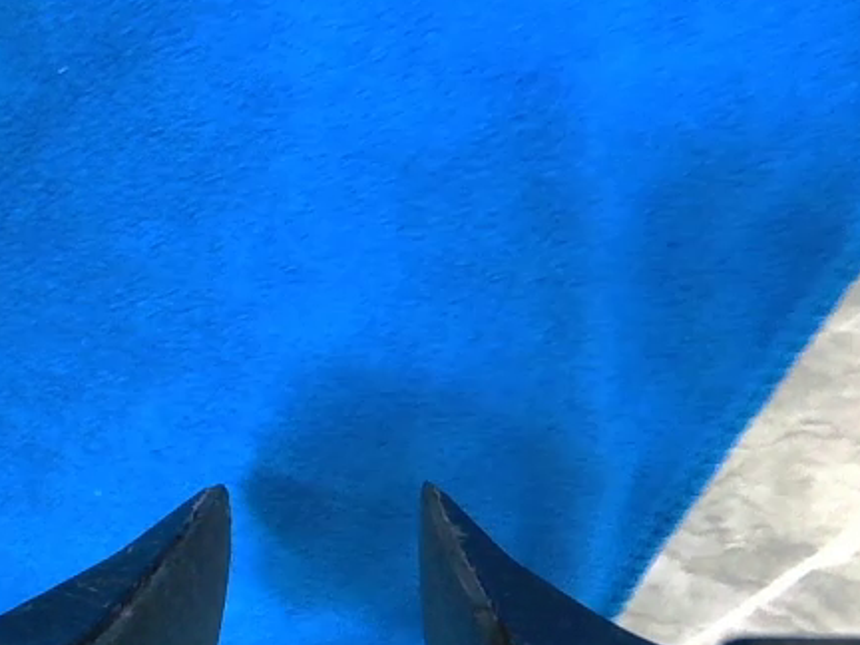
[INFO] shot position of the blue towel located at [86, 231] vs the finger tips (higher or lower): higher
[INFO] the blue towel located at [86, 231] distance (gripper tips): 3 inches
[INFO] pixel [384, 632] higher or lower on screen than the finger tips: lower
